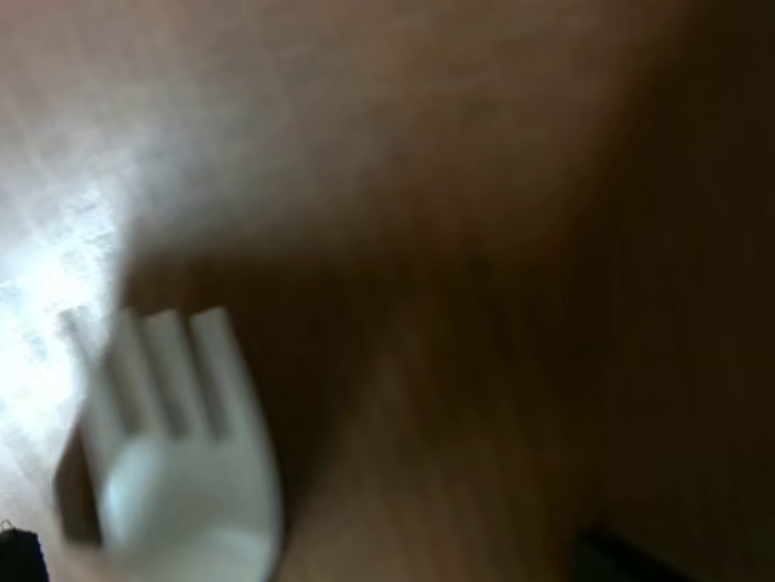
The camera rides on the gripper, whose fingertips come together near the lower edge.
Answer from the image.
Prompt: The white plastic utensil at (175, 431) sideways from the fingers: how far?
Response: left 0.7 inches

